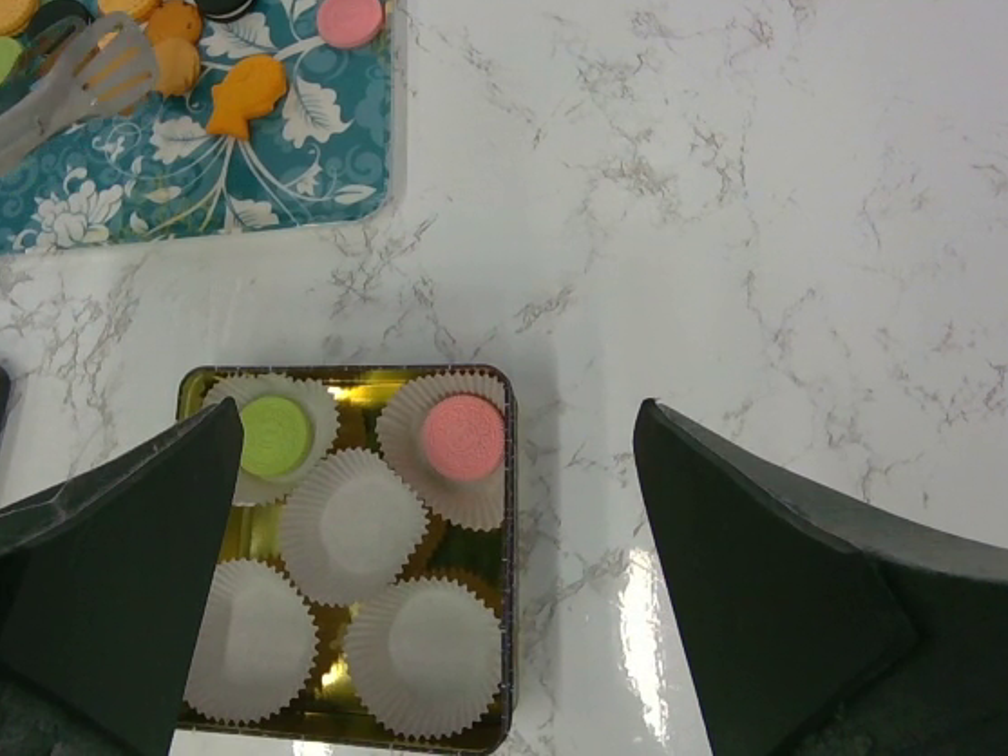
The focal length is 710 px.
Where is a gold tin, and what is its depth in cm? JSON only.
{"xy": [509, 612], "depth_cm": 31.7}
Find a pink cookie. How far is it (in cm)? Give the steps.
Location: (462, 440)
Endpoints: (462, 395), (462, 481)
Size in the image = 481 - 395 = 86 px
Real size ≈ 4.5 cm
Depth = focal length · real size / size in the image = 710 · 4.5 / 86 = 37.2 cm
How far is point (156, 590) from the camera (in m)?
0.107
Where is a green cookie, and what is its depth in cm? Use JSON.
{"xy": [275, 436], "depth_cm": 38.6}
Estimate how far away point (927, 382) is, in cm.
35.3
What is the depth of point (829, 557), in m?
0.076
